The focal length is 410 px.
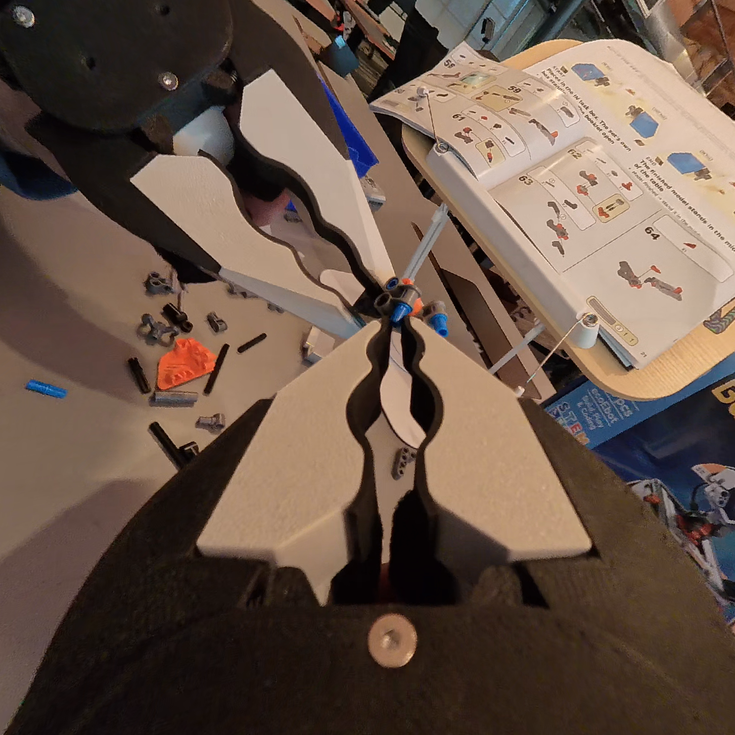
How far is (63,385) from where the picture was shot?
0.234 m

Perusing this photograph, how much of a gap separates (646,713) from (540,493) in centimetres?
3.2

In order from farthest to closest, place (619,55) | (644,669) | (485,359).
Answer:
1. (485,359)
2. (619,55)
3. (644,669)

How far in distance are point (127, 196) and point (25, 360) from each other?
0.142 meters

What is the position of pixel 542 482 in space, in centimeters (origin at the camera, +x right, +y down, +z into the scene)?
(3.2, 2.1, 7.2)

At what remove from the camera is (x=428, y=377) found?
10.1 cm

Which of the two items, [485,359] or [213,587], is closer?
[213,587]

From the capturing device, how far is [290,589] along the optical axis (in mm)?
59

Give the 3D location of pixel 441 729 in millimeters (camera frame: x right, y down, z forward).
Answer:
(8, 38, 43)

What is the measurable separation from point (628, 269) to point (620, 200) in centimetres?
6.7

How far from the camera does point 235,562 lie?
0.064 m

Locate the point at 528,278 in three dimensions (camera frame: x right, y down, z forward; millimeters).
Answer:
(130, -71, 310)

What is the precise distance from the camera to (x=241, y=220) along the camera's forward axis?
14.9 centimetres

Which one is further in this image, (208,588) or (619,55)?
(619,55)

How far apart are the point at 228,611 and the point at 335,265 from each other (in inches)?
17.72

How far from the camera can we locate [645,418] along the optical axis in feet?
1.094

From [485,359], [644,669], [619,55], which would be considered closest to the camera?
[644,669]

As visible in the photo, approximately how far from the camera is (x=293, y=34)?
1202 millimetres

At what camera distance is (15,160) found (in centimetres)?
22.4

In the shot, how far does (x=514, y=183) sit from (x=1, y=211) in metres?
0.362

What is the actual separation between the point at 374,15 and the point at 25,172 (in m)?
6.022

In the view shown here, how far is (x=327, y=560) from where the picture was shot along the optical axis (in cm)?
7.1
